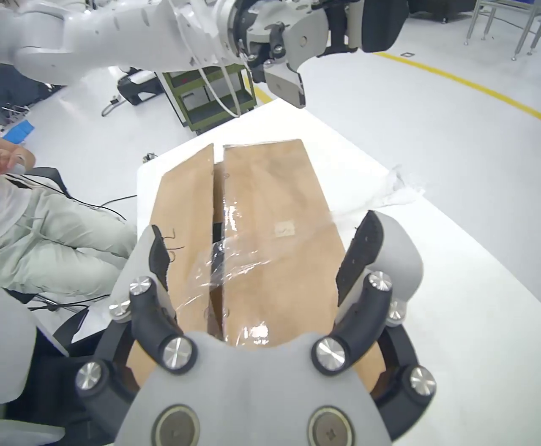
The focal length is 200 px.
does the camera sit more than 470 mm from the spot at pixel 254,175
No.
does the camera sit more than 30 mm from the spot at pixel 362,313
Yes.
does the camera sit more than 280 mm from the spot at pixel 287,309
No.
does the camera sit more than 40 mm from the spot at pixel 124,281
Yes.
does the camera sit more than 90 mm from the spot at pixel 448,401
Yes.
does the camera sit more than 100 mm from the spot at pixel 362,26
Yes.
